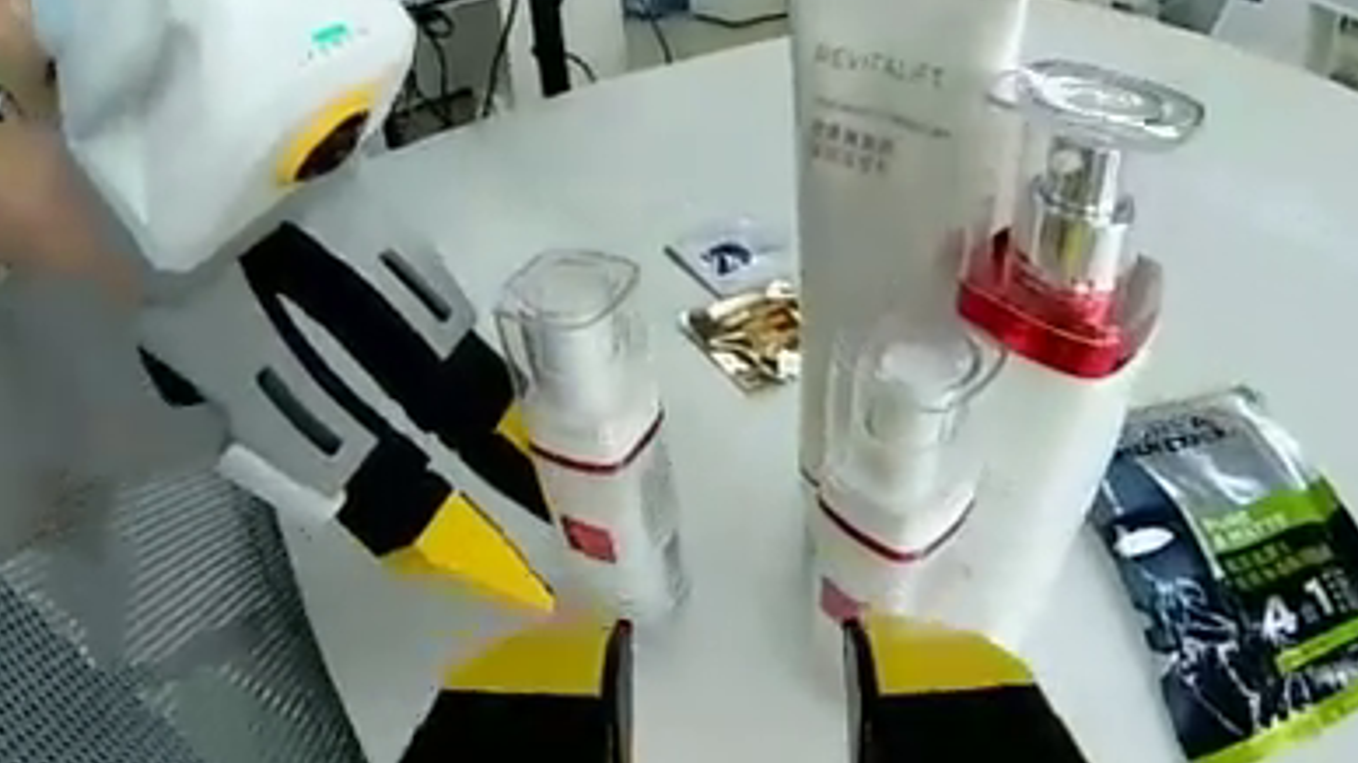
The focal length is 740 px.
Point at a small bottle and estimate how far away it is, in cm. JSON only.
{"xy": [568, 327], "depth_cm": 14.5}
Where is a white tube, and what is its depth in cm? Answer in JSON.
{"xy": [904, 29], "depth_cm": 14.0}
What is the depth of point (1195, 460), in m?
0.247
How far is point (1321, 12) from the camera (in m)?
1.588
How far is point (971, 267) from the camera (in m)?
0.141
